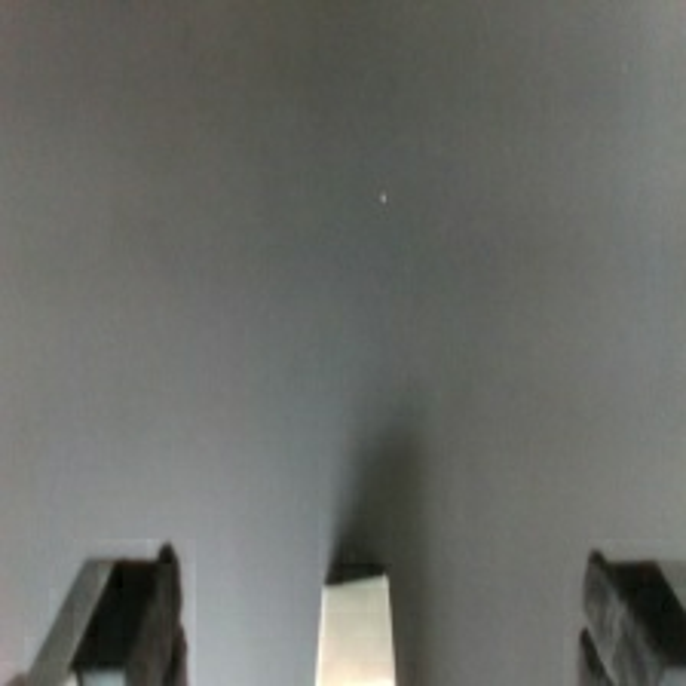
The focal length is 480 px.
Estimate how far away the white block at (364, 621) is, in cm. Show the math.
Physical span: about 2.0 cm
Edges: (323, 621), (390, 621)
Span in pixels = 390 - 323 = 67 px
Distance = focal length * physical span / span in pixels = 480 * 2.0 / 67 = 14.3 cm
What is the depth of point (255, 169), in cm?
14.0
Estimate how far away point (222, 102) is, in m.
0.138
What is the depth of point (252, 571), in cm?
15.5
